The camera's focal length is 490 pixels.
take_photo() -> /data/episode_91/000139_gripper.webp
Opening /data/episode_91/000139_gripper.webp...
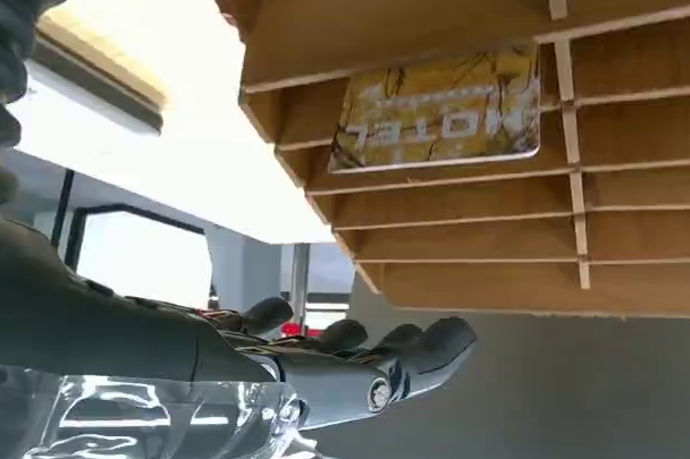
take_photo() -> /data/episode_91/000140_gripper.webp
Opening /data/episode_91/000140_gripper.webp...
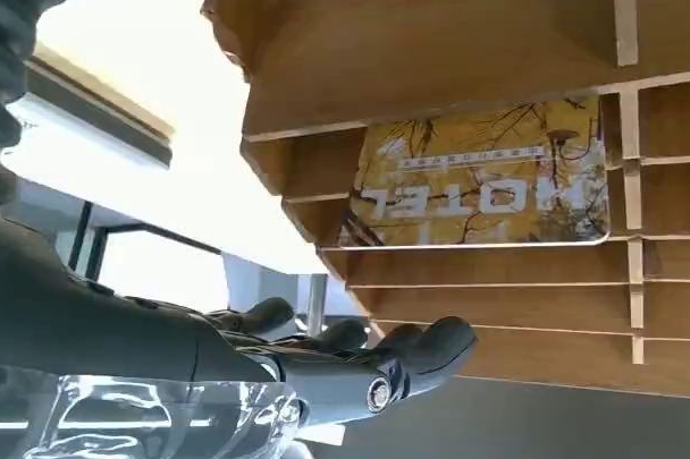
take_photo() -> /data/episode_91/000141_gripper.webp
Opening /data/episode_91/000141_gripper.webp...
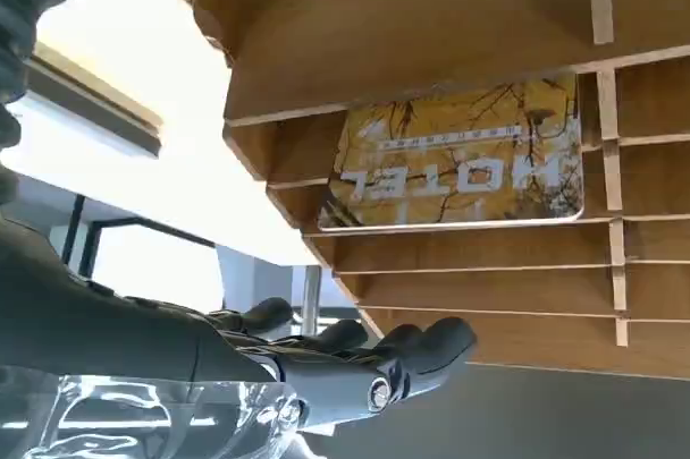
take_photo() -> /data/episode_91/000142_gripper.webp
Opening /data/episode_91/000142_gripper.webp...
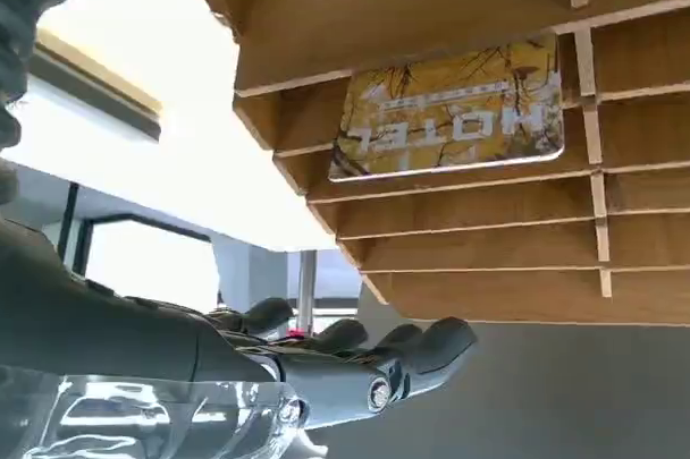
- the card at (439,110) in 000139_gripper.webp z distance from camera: 12.4 cm
